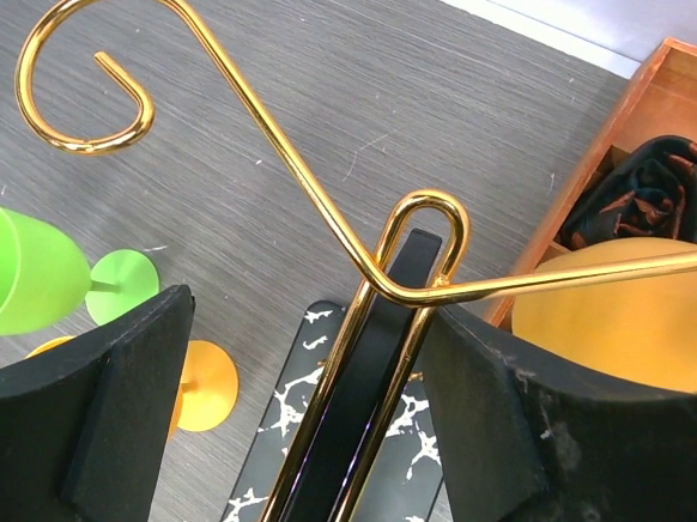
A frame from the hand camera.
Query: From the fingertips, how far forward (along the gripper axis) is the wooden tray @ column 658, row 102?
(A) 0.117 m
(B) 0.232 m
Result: B
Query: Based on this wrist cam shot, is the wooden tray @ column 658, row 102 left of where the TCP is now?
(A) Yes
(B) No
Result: B
